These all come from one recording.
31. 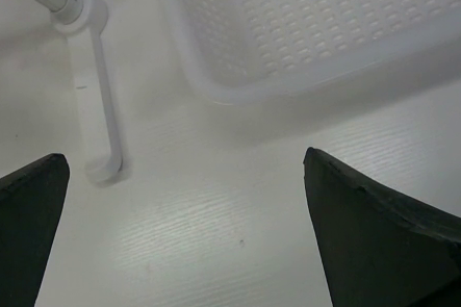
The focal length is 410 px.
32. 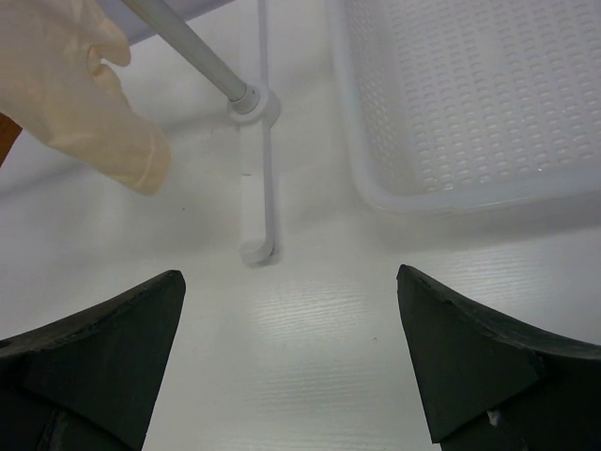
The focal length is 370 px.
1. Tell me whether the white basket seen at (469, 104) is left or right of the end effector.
Right.
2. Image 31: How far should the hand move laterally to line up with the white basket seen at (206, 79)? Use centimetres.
Right 1.1 cm.
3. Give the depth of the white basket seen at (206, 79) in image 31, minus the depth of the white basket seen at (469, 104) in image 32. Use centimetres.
-7.6 cm.
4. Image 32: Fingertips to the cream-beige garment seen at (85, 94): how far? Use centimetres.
23.2 cm.
